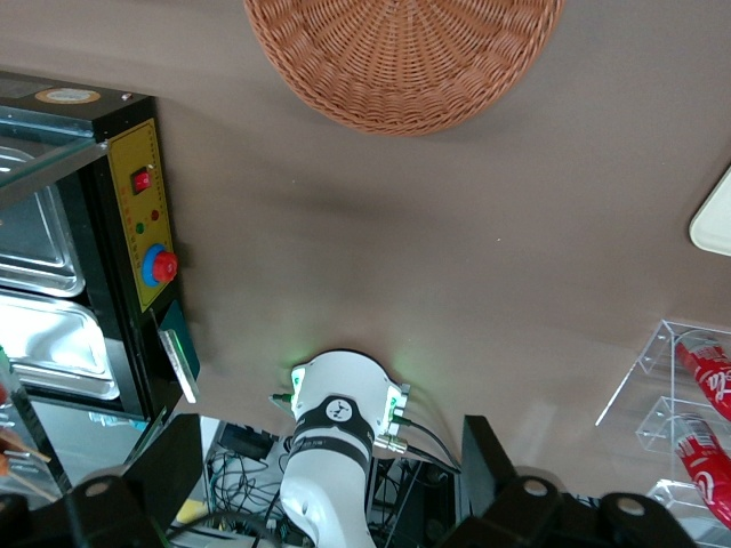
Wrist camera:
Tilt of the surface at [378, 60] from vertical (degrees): 87
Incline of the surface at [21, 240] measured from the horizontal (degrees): 3
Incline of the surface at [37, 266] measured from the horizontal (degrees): 25
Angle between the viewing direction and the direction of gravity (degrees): 35
